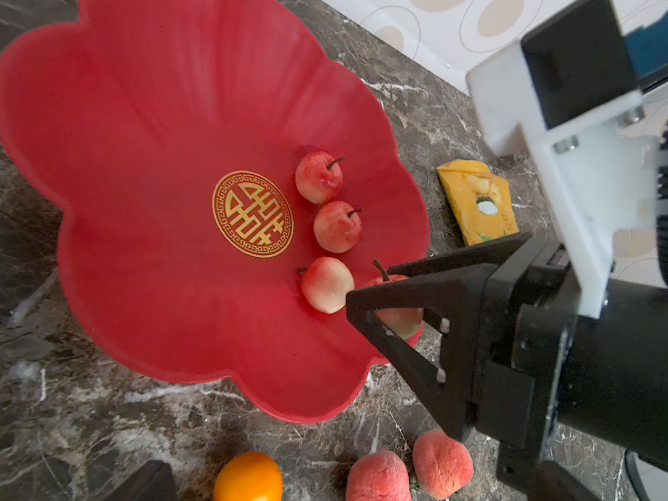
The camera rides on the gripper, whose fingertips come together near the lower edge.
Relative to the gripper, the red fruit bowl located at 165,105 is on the left.
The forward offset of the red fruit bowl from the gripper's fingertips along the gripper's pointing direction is 175mm.
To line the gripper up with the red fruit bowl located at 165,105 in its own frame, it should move 110mm to the left and 74mm up.
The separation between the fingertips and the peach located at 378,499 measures 140mm.
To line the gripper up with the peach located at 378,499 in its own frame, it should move 17mm to the right and 118mm down.
